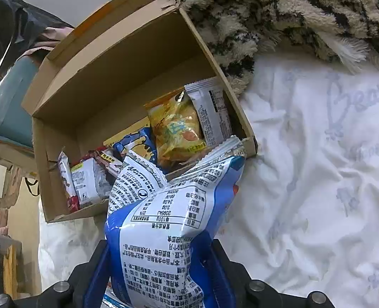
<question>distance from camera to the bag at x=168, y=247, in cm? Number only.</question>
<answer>8.5</answer>
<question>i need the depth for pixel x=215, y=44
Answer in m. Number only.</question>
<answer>0.298</answer>
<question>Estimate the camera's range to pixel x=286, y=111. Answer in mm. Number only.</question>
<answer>251</answer>
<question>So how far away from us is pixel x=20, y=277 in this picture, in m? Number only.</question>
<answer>1.075</answer>
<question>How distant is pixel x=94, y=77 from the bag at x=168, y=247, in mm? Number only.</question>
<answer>275</answer>
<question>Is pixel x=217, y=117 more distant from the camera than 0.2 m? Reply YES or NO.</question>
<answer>YES.</answer>
